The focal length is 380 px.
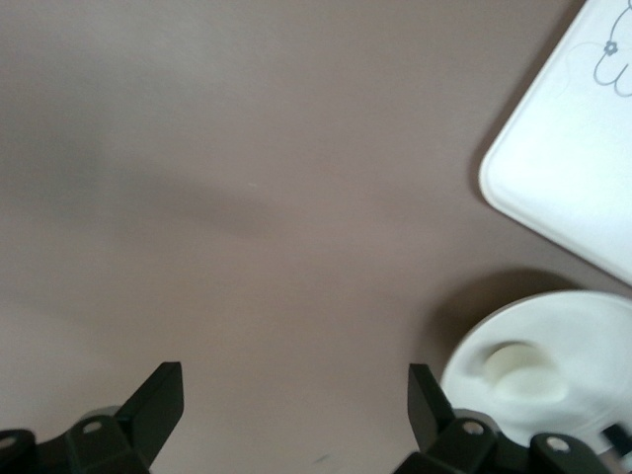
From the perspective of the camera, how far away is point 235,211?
0.35 meters

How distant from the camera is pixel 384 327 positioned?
0.37 meters

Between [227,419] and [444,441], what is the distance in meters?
0.37

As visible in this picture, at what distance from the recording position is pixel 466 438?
10.0 centimetres

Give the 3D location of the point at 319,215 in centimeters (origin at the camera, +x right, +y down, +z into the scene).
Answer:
(0.0, -2.3, 34.4)

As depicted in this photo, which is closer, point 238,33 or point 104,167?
point 238,33

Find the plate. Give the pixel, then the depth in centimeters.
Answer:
[583,332], 35.4 centimeters

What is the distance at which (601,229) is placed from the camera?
32.8cm

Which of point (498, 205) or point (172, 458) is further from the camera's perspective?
point (172, 458)

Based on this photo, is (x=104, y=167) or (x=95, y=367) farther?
(x=95, y=367)

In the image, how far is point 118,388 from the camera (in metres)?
0.41

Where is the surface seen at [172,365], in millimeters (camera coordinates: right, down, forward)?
(-56, 47, 144)

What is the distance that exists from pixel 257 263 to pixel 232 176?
0.274 ft

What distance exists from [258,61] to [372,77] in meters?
0.09

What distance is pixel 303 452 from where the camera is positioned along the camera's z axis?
1.390 ft

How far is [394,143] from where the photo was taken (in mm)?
322

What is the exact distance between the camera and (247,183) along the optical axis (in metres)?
0.34

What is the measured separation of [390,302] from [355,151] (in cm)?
14.5
